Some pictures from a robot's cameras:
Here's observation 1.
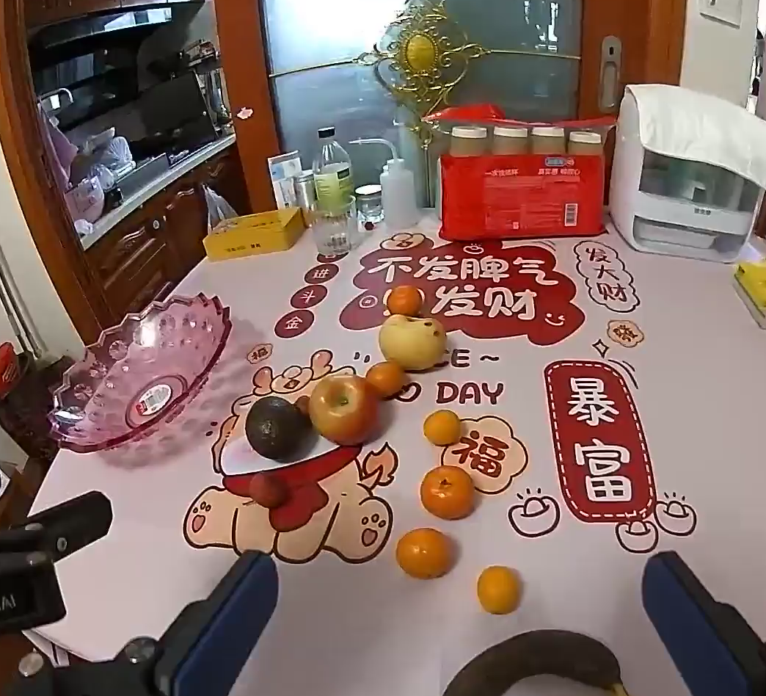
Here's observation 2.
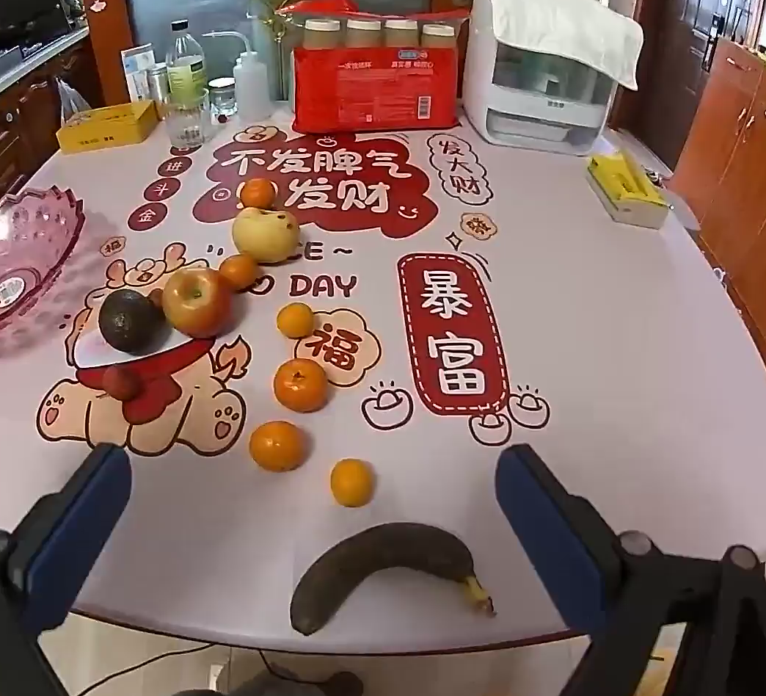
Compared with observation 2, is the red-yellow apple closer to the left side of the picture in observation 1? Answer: no
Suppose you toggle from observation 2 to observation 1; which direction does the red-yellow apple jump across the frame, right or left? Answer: right
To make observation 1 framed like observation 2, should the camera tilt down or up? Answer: down
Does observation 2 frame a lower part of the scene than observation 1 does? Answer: yes
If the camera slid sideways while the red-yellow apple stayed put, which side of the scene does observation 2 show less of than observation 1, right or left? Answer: left
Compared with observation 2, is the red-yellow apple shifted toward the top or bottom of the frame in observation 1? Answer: bottom
